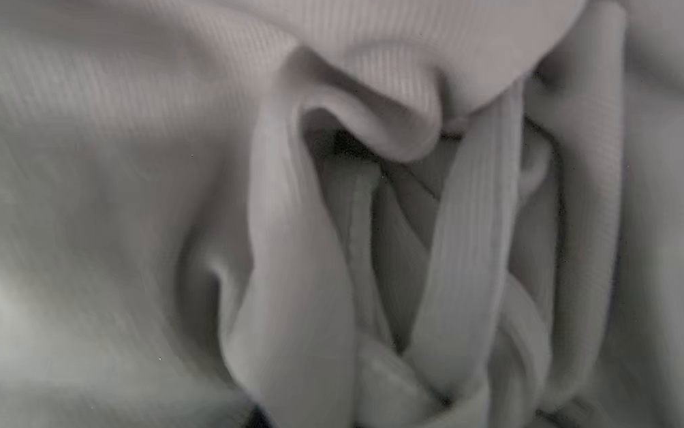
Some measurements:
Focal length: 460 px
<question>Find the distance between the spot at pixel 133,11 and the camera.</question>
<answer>About 0.067 meters from the camera.</answer>
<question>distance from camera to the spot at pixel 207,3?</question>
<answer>The camera is 0.064 meters from the spot at pixel 207,3.</answer>
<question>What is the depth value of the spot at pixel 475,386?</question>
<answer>0.065 meters from the camera.</answer>
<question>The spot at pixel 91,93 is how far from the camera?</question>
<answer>Its depth is about 0.068 meters.</answer>
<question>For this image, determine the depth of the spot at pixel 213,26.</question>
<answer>Roughly 0.066 meters.</answer>
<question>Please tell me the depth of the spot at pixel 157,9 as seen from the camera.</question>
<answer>Looks like 0.066 meters.</answer>
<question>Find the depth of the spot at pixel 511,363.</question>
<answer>It's roughly 0.070 meters from the lens.</answer>
